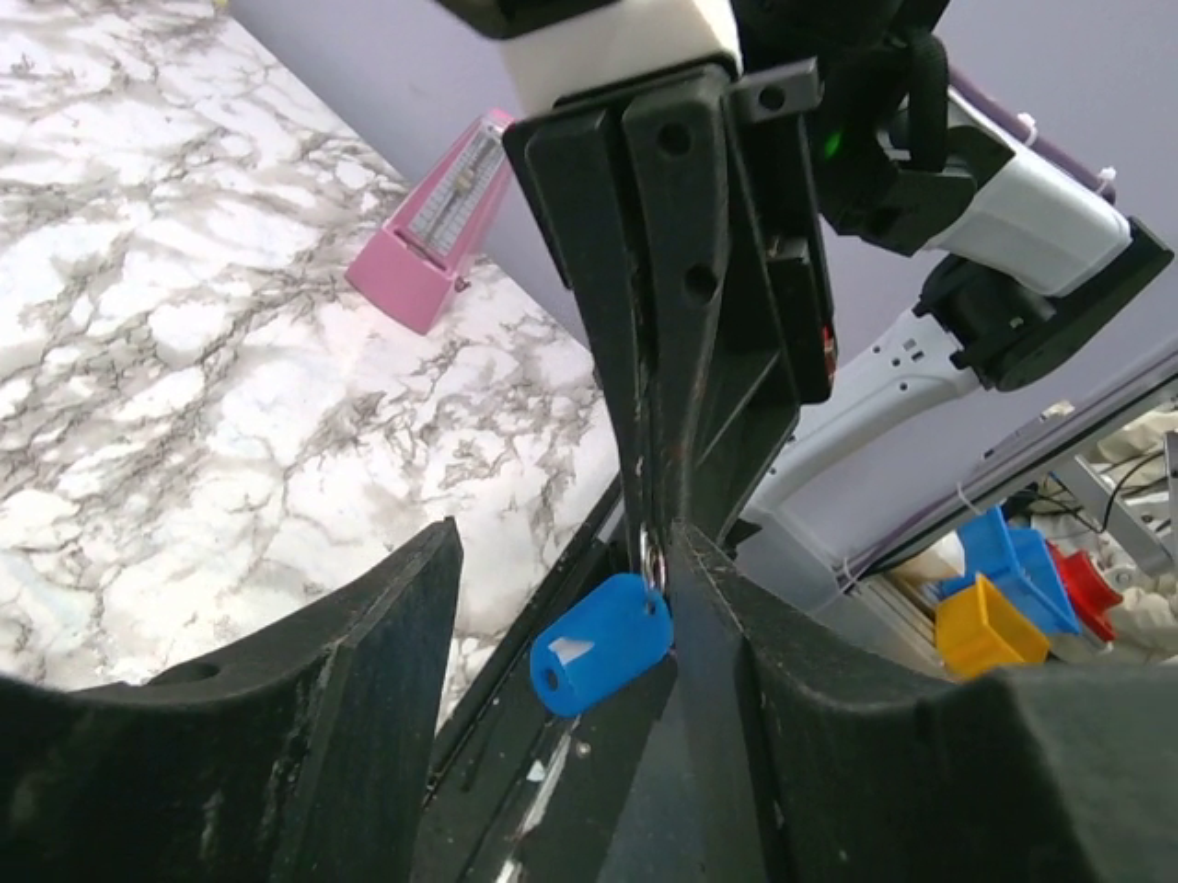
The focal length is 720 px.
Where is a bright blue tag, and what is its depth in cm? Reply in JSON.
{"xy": [599, 646], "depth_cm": 16.5}
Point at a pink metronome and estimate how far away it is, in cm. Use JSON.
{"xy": [442, 240], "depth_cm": 65.8}
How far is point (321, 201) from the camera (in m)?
0.728
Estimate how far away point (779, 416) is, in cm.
21.3
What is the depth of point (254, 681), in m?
0.071
